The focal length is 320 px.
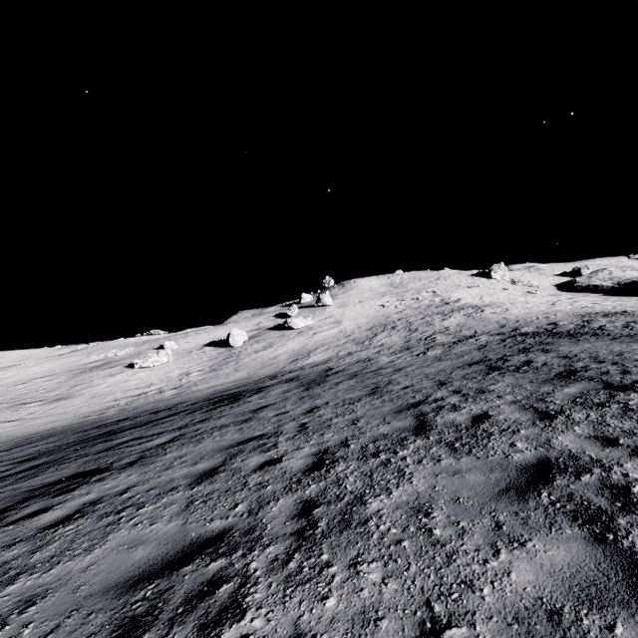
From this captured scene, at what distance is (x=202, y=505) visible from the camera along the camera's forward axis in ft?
15.3

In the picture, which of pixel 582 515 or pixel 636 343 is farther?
pixel 636 343

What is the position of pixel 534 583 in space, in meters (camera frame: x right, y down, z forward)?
(1.60, 1.96, 2.36)

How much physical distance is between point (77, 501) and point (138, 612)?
411 centimetres

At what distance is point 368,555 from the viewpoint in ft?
9.78

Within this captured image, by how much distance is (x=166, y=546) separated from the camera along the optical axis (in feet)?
12.3

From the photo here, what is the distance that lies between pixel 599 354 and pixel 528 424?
656cm

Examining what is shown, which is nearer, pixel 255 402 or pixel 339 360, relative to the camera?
pixel 255 402

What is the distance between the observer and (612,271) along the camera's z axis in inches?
2162

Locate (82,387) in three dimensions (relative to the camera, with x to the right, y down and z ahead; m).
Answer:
(-22.30, 6.43, 30.05)

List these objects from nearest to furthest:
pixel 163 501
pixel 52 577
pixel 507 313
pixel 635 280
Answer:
pixel 52 577, pixel 163 501, pixel 507 313, pixel 635 280

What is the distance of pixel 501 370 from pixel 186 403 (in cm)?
1501

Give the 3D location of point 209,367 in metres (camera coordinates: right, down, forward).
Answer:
(-10.68, 4.73, 31.20)

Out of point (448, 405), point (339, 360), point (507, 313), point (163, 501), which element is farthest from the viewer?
point (507, 313)

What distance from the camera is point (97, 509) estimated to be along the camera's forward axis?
5227 mm

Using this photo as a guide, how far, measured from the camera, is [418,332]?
2706 centimetres

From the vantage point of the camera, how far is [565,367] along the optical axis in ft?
29.1

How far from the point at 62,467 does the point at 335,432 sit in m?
7.52

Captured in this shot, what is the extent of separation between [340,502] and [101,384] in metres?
33.9

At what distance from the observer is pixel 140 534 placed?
13.6ft

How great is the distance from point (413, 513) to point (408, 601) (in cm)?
115

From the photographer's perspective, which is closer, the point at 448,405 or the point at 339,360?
the point at 448,405

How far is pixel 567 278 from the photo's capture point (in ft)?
190
